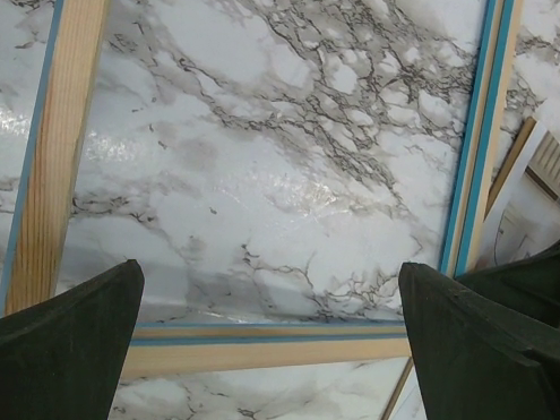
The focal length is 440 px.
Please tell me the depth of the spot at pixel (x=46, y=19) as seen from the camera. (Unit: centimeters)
I'd estimate 25.5 centimeters.
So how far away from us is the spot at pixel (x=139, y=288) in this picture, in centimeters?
Estimated at 14.8 centimeters.
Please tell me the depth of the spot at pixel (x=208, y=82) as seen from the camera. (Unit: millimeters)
Maybe 294 millimeters.
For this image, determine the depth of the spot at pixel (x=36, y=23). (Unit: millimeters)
It's roughly 254 millimeters from the lens.
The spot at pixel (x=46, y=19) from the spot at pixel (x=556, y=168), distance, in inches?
Around 17.6 inches.
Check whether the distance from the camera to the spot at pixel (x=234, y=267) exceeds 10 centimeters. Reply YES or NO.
YES
